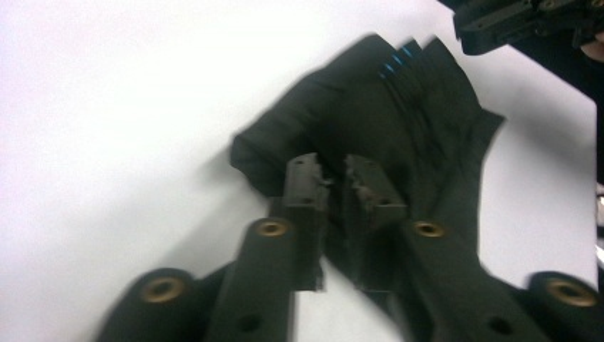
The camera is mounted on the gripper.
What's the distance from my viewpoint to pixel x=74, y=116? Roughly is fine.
0.17 m
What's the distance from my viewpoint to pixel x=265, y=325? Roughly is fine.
0.05 m
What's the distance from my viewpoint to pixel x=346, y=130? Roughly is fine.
0.20 m
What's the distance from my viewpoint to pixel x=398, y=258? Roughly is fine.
0.07 m
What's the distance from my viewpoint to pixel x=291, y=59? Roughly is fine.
0.24 m
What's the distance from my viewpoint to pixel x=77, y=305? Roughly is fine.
0.12 m
